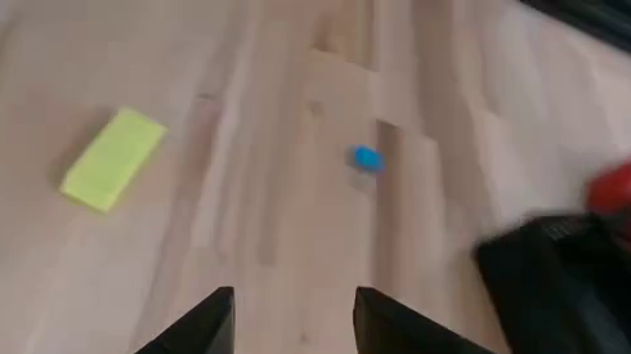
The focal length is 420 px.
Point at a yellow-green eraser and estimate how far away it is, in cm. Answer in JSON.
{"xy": [111, 161], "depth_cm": 17.5}
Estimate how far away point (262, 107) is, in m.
0.219
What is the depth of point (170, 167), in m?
0.185
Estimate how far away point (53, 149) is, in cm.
17.0
